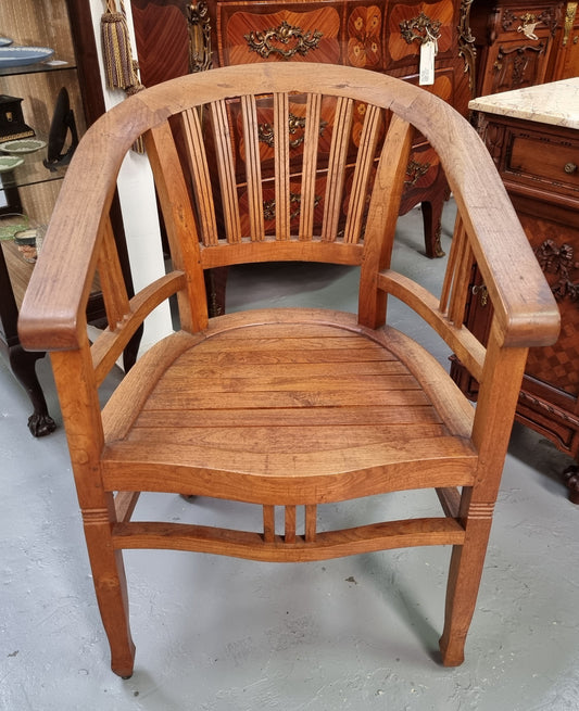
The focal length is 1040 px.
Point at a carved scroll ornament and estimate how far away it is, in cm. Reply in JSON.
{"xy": [282, 38], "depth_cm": 208.8}
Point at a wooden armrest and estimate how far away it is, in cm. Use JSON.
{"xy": [496, 238], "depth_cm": 129.5}
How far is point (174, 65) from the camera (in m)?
2.48
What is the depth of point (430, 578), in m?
1.74
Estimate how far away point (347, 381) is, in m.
1.52
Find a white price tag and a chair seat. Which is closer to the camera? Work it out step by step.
White price tag: at (427, 63), depth ≈ 234.2 cm
Chair seat: at (281, 414), depth ≈ 144.7 cm
Comparison: 144.7 < 234.2
Closer: chair seat
